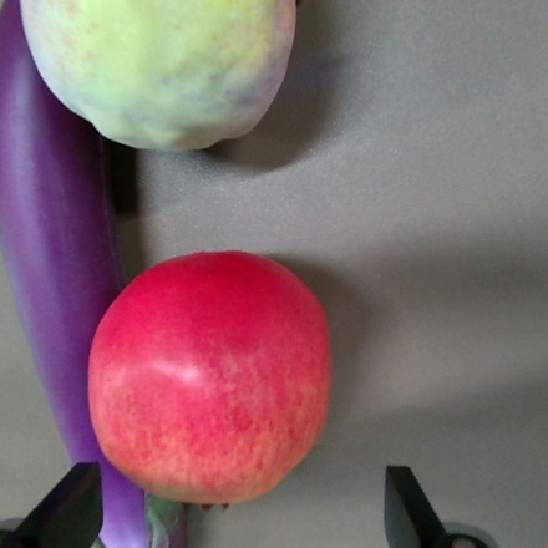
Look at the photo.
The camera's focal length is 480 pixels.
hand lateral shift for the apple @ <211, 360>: 7 millimeters to the left
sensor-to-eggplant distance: 151 millimeters
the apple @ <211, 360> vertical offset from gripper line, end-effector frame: 49 millimeters up
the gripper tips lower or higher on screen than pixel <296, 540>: higher
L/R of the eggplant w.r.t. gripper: left
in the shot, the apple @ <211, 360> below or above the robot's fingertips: above
